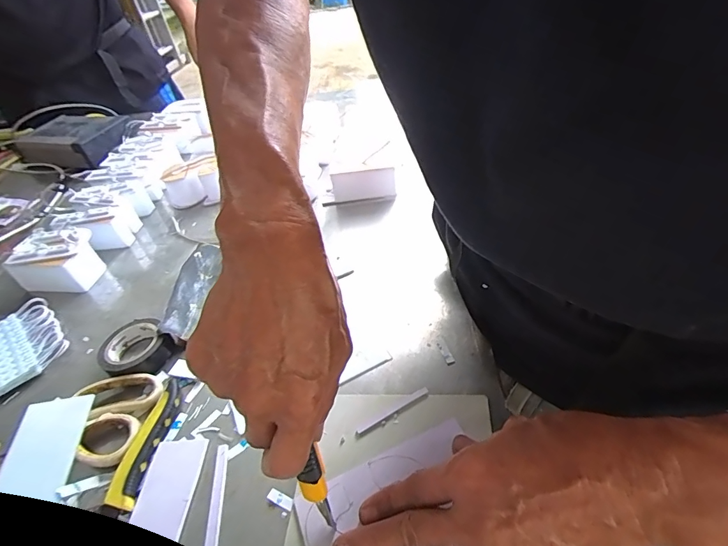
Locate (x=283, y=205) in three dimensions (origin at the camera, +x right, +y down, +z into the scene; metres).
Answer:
(-0.043, -0.036, 0.227)

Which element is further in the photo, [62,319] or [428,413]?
[62,319]

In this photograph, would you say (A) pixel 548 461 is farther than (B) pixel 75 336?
No

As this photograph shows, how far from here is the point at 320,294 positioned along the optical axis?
0.747 ft

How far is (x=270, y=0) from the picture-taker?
0.277 m

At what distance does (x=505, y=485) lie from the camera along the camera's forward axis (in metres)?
0.201

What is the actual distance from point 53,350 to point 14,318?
77mm

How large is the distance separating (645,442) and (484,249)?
0.132m

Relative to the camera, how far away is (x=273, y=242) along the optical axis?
22.0cm

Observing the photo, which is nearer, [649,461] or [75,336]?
[649,461]

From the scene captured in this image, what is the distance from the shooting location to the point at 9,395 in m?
0.394

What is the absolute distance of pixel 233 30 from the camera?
0.264 meters

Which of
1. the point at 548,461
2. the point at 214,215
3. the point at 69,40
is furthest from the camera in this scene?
the point at 69,40

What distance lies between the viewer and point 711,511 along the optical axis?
165mm

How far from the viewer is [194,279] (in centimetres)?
45.5

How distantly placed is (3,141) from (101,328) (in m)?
0.703

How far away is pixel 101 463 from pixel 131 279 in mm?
232

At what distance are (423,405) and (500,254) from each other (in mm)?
138

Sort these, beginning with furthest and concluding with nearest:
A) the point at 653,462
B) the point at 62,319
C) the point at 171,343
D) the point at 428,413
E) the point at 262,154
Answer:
the point at 62,319
the point at 171,343
the point at 428,413
the point at 262,154
the point at 653,462

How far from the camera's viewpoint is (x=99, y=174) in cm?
60.7

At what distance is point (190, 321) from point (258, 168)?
240mm

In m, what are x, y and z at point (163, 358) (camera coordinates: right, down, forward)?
(-0.186, 0.079, 0.396)

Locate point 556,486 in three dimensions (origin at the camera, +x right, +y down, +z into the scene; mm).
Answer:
(91, 101, 192)
